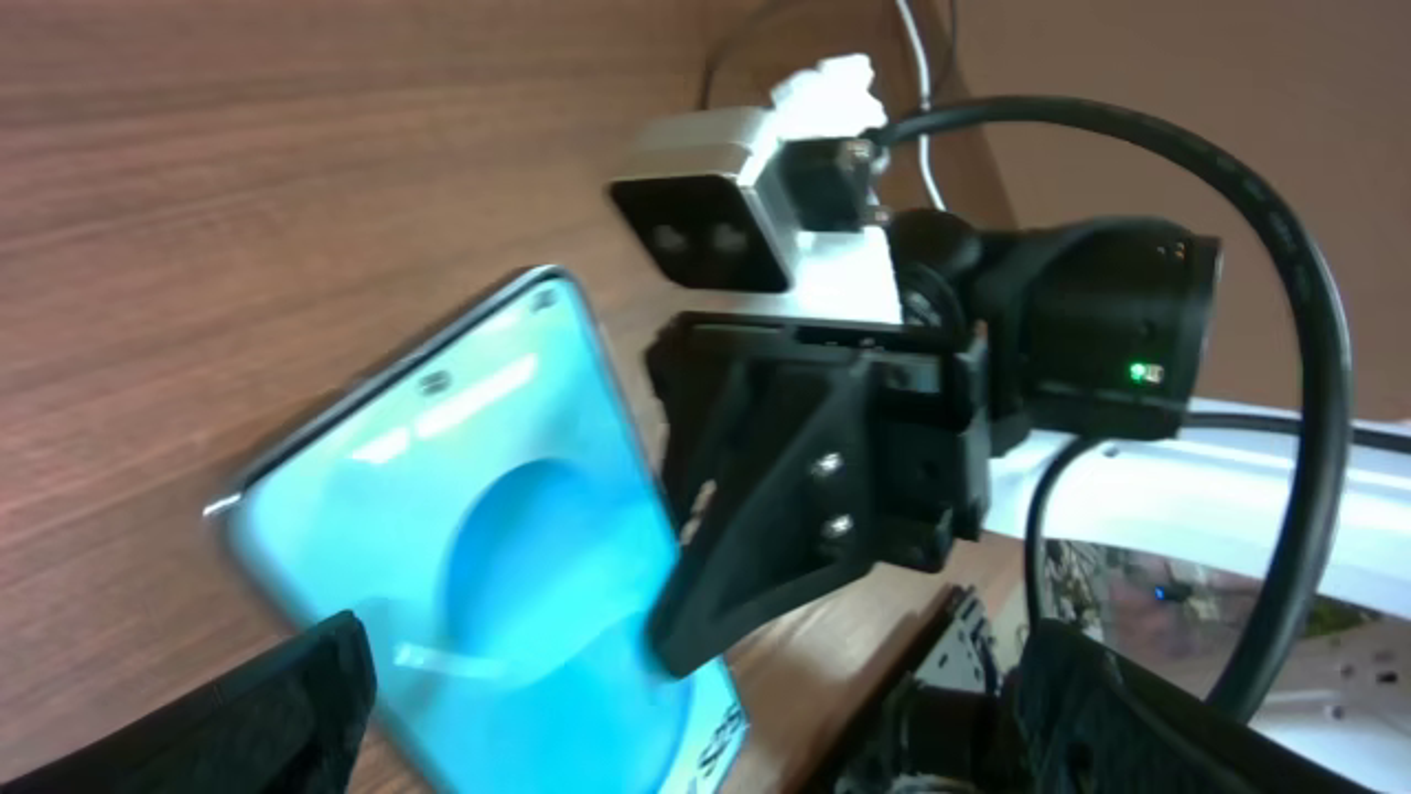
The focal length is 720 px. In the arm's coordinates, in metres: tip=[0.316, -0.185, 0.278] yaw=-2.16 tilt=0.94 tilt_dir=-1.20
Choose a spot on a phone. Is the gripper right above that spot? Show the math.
Phone: pixel (448, 510)
Spot straight below the gripper: (540, 634)
Error right in the image ≈ -0.023 m
Error up in the image ≈ 0.020 m
Image right, in the arm's axes = (cos(yaw), sin(yaw)) = (cos(-2.16), sin(-2.16)) = (-0.556, -0.831)
Image up, in the arm's axes = (-sin(yaw), cos(yaw)) = (0.831, -0.556)
Move = error right · image right + error up · image up = -0.023 · (-0.556, -0.831) + 0.020 · (0.831, -0.556) = (0.029, 0.008) m
Target = tip + move = (0.316, -0.185) + (0.029, 0.008) = (0.345, -0.177) m
Distance to move = √(0.029² + 0.008²) = 0.030 m
Lined up (within 0.02 m)? 0.030 ≥ 0.02, so no
